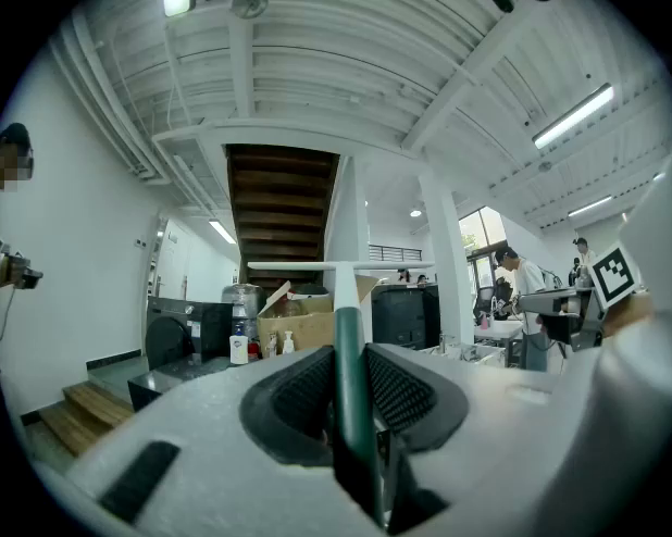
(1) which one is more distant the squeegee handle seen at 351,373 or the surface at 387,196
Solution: The surface at 387,196 is the farther one.
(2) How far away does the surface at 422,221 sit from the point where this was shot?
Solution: Around 641 cm.
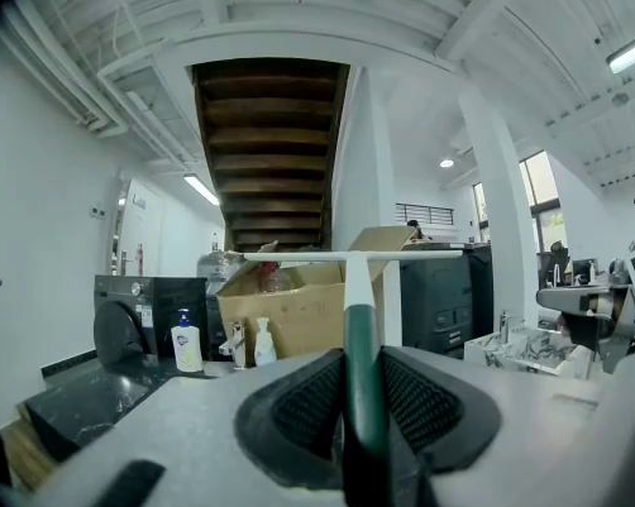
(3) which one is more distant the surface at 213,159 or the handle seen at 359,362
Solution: The surface at 213,159 is the farther one.
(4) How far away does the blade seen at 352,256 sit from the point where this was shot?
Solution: Around 16 cm.
